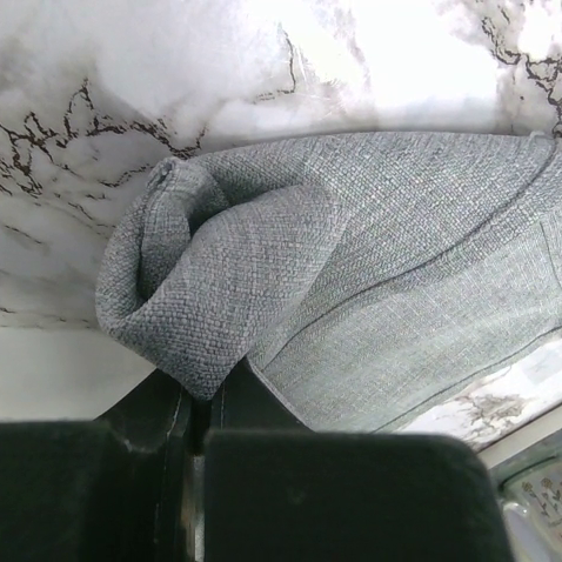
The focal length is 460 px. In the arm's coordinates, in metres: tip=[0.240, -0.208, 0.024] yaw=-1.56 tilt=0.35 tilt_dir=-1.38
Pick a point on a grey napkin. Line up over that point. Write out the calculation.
Grey napkin: pixel (375, 267)
Where the gripper would land: (199, 314)
Gap right in the image: about 0.057 m
Gap up in the image: about 0.015 m
Image right, in the arm's axes = (cos(yaw), sin(yaw)) = (cos(-1.56), sin(-1.56)) = (0.011, -1.000)
Image up, in the arm's axes = (-sin(yaw), cos(yaw)) = (1.000, 0.011)
Move = gap right * image right + gap up * image up = 0.057 * (0.011, -1.000) + 0.015 * (1.000, 0.011) = (0.016, -0.057) m
New position = tip + move = (0.240, -0.208) + (0.016, -0.057) = (0.256, -0.265) m
Distance to move = sqrt(0.016^2 + (-0.057)^2) = 0.059 m
Lined up before the move (within 0.02 m)? 0.059 >= 0.02, so no
